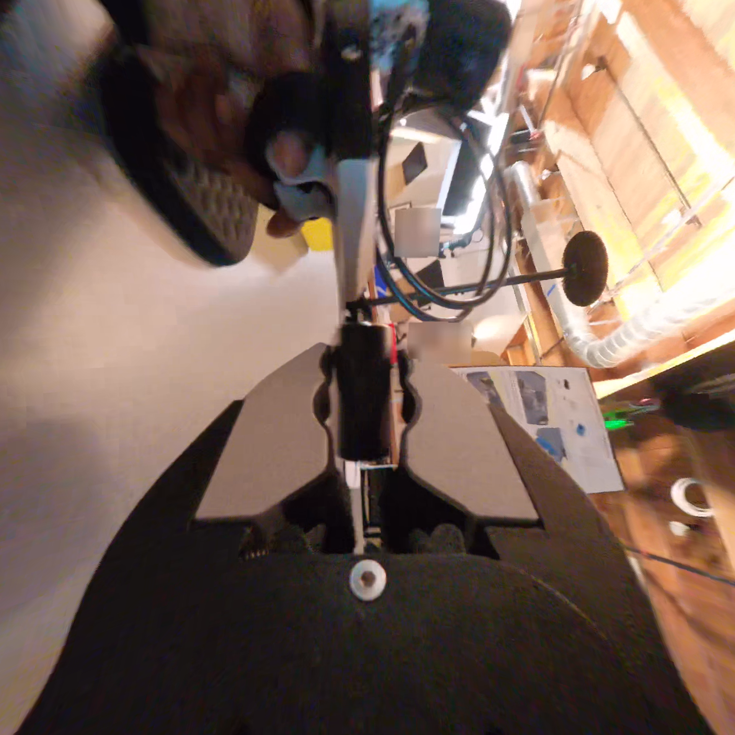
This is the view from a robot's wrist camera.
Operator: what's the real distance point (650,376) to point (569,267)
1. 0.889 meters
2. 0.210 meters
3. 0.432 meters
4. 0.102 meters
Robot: 1. 0.889 meters
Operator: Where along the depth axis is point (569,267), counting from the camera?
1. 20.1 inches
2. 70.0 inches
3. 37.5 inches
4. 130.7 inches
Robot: 2. 70.0 inches
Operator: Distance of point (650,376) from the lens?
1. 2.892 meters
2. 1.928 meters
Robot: 2. 1.928 meters
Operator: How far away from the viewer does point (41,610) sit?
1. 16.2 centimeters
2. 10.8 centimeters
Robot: 2. 10.8 centimeters
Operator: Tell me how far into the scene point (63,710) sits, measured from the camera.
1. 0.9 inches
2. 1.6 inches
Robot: 2. 1.6 inches
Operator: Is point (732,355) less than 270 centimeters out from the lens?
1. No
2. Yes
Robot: 2. Yes
